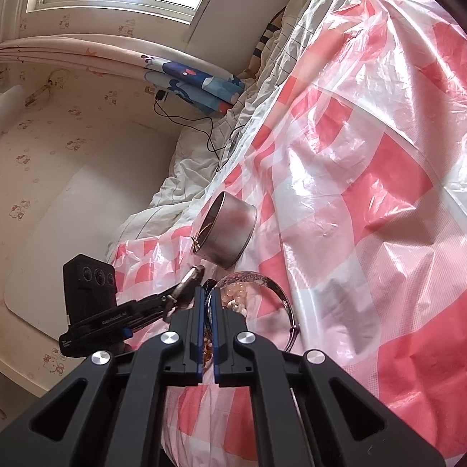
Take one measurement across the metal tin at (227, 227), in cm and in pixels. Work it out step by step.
Actual span ≈ 8.9 cm
Edge pixels: (208, 260), (243, 201)
Span in pixels = sqrt((243 - 208)^2 + (260 - 201)^2) = 69 px
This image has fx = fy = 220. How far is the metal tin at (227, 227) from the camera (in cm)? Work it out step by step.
Distance = focal length * actual span / span in pixels = 220 * 8.9 / 69 = 28.4 cm
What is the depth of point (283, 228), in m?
0.170
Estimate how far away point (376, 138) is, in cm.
9.7
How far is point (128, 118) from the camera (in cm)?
126.2
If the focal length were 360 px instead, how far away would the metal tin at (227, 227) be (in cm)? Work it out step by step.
Distance = focal length * actual span / span in pixels = 360 * 8.9 / 69 = 46.4 cm
